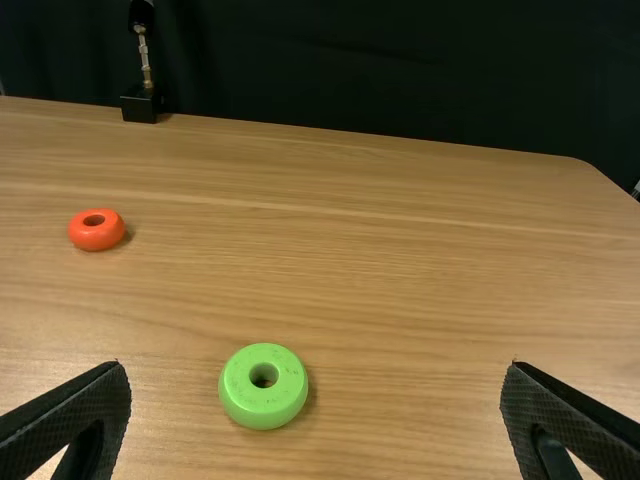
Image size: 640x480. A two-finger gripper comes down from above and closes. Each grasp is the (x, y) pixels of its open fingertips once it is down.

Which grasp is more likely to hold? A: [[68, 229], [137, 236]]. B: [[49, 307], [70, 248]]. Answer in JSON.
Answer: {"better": "A", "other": "finger_hits_object"}

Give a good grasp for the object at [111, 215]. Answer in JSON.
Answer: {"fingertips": [[57, 244], [138, 227]]}

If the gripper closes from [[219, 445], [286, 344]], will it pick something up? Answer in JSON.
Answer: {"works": true}

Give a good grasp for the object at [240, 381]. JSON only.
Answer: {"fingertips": [[201, 391], [323, 394]]}

